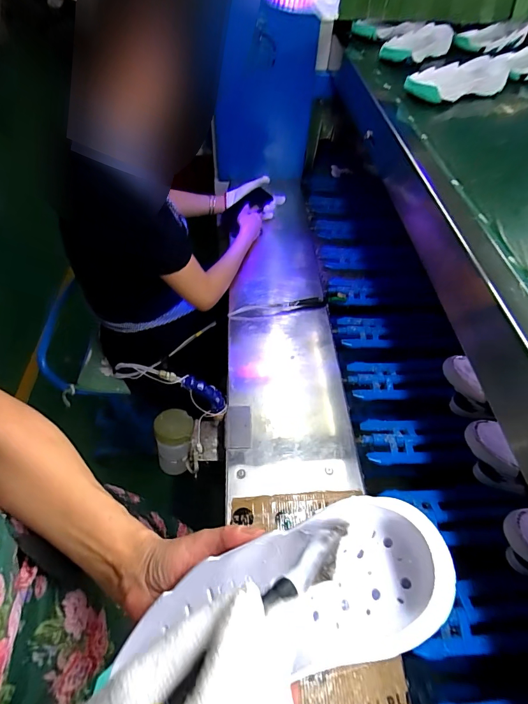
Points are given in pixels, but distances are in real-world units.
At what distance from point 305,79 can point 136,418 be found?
111.7 cm

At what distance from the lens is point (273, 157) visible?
4.156 feet

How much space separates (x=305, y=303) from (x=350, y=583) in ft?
2.326

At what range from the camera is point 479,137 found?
1211mm

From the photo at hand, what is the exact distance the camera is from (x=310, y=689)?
473 mm

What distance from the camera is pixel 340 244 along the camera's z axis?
3.781 ft

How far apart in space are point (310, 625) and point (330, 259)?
951mm

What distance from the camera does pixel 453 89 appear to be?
695mm

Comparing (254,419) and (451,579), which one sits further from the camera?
(254,419)

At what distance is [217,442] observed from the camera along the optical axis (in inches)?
29.11

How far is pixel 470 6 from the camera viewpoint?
2.923 ft

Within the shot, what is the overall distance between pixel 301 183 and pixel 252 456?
3.287 feet

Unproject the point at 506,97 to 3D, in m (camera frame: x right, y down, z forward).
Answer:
(0.497, -0.523, 0.761)

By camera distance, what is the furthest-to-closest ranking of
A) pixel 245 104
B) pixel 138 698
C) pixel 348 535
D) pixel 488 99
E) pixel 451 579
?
pixel 245 104, pixel 488 99, pixel 348 535, pixel 451 579, pixel 138 698

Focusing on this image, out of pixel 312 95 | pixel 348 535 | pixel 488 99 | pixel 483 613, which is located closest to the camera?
pixel 348 535

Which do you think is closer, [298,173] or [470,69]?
[470,69]

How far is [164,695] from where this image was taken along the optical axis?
16.3 centimetres

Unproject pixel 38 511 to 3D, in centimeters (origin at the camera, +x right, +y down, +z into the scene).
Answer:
(-19.3, 13.6, 31.8)

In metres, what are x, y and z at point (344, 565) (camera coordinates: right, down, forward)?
(0.051, 0.137, 0.237)

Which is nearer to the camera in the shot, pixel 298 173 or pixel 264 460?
pixel 264 460

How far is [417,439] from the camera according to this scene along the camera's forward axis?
741 millimetres

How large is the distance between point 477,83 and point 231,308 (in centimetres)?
65.0

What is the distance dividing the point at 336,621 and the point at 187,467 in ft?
1.813
